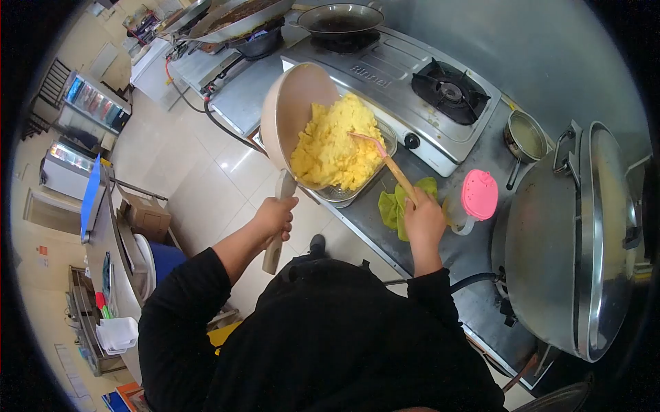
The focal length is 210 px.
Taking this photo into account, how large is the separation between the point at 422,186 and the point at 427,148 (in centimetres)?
10.5

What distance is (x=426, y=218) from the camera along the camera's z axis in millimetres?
363

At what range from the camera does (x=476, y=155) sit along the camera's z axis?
1.797 ft

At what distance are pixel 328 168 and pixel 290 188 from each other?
0.13m

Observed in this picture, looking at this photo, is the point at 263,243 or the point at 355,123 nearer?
the point at 263,243

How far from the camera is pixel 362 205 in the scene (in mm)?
574

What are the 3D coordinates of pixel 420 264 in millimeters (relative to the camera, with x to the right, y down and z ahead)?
(157, 104, 361)

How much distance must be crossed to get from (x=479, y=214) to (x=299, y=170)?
16.86 inches

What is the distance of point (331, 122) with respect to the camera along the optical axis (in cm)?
51.1

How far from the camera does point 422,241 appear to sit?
0.36m

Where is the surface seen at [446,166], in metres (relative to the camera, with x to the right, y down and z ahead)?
(0.291, -0.112, 0.495)

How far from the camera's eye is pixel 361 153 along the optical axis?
54.9 cm

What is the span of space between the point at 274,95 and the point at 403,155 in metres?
0.39

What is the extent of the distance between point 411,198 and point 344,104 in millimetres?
302

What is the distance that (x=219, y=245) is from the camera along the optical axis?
0.916 ft

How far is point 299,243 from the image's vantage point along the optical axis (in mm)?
1468

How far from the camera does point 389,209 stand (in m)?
0.54

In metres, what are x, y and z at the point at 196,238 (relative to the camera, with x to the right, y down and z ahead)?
(-1.145, 0.242, 1.452)

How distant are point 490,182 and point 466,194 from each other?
0.244ft
